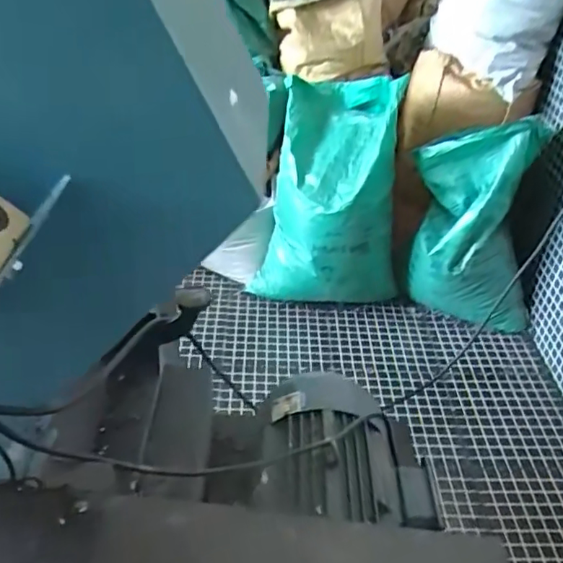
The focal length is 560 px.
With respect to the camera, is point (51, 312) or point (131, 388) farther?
point (131, 388)

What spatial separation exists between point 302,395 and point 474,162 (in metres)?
0.920

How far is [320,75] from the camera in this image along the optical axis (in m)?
1.680

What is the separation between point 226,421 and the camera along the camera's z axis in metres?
1.113

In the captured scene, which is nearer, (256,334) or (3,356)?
(3,356)

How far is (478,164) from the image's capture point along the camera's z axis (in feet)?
4.852

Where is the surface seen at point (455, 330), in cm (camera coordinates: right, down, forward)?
(51.5, 14.6, 166.3)

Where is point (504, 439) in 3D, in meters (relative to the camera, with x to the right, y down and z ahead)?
(0.543, 0.386, 1.373)

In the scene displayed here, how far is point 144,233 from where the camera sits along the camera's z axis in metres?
0.577

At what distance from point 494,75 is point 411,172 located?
352 millimetres

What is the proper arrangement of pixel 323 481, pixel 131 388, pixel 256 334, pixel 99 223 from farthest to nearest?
pixel 256 334, pixel 131 388, pixel 323 481, pixel 99 223

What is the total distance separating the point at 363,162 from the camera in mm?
1513

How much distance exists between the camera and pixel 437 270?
1.540 metres

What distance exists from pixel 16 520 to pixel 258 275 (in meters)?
1.170

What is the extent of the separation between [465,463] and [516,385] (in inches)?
12.88

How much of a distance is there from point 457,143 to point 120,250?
113.2 cm

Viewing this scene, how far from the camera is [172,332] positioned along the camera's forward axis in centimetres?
86.2

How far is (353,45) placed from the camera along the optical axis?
5.413 feet

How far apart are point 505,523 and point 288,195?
981 mm

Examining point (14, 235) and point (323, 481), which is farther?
point (323, 481)

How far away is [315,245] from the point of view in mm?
1547

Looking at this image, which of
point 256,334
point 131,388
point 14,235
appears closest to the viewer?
point 14,235

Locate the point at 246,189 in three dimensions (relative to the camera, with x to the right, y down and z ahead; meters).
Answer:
(-0.034, -0.089, 0.547)
